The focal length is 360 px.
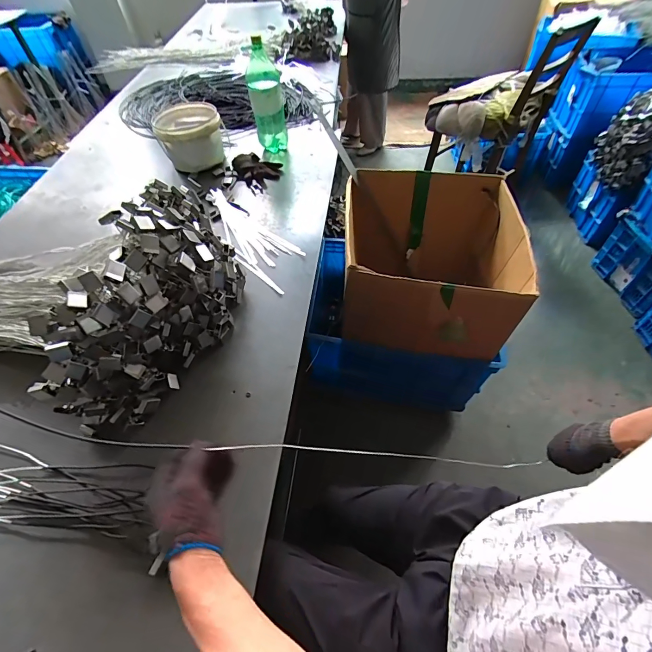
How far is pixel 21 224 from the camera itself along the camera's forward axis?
1165 mm

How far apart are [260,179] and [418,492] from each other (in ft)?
3.423

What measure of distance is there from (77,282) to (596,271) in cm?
245.5

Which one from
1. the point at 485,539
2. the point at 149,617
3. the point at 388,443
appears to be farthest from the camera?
the point at 388,443

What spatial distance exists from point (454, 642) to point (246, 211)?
106.9cm

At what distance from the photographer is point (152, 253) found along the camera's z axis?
0.622 meters

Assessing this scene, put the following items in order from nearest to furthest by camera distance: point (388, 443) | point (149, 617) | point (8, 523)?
point (149, 617), point (8, 523), point (388, 443)

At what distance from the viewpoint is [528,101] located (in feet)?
5.569

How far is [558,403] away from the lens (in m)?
1.574

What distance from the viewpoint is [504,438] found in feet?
4.712

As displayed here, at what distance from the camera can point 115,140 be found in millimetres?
1543

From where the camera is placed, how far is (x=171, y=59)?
2.261 m

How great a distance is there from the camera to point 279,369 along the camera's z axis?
0.748 metres

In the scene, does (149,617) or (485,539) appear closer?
(485,539)

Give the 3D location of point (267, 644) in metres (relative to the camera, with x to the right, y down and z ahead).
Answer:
(-0.055, 0.301, 0.343)

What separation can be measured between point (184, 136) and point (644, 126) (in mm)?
2170

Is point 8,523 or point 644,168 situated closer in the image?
point 8,523

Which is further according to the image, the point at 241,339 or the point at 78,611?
the point at 241,339

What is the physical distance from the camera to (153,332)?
0.692m

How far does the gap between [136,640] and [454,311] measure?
2.897ft

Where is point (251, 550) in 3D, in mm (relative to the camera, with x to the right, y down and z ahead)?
(-119, 360, 582)

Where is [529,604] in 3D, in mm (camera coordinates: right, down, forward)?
(176, 241, 314)

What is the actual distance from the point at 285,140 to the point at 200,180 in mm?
352
